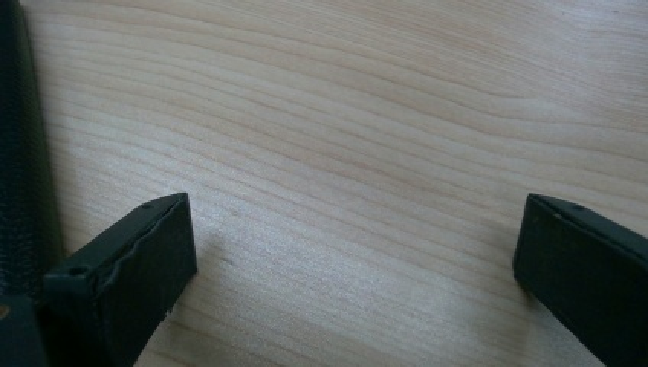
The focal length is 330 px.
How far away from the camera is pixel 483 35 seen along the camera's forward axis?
0.138 meters

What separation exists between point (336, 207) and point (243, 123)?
0.046 metres

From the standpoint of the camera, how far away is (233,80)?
0.420 feet

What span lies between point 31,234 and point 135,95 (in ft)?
0.209

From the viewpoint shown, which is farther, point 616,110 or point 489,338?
point 616,110

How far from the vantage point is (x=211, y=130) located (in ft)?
0.386

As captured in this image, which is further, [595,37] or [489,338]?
[595,37]

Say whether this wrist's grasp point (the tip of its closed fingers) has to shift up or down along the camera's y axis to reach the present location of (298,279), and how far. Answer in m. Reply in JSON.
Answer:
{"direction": "down", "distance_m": 0.021}

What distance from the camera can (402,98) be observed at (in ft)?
0.404

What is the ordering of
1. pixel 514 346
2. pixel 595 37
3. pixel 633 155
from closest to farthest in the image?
pixel 514 346, pixel 633 155, pixel 595 37

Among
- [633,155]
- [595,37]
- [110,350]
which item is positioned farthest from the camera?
[595,37]

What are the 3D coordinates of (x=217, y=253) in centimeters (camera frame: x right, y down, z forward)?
(-3.1, 2.1, 9.8)

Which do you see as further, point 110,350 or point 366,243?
point 366,243

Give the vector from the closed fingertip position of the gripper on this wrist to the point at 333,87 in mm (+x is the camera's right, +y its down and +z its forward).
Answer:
(-5, -43, 13)

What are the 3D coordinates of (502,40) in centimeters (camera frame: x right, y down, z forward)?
(7.4, -5.9, 13.7)

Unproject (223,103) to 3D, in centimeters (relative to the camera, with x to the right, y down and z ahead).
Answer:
(-3.7, -3.0, 12.3)

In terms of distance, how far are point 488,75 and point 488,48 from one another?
15 mm

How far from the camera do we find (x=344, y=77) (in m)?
0.128

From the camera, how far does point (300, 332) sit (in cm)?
8.8

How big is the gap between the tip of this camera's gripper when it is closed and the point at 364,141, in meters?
0.022

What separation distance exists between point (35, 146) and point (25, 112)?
1.3cm

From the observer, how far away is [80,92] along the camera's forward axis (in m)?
0.126

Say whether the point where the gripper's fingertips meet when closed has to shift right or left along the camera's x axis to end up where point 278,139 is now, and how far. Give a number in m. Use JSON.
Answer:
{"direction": "left", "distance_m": 0.024}

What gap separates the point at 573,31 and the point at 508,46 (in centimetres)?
3.1

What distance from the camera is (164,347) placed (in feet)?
0.283

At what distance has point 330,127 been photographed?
118 millimetres

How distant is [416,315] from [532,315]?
3.2 cm
